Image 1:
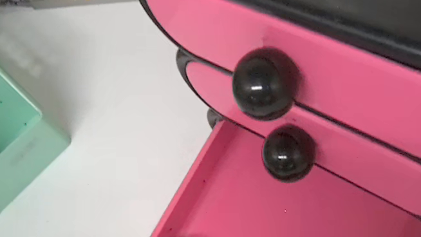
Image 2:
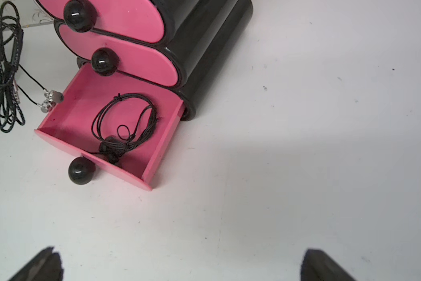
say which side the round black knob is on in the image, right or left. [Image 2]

left

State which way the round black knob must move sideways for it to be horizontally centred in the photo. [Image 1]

left

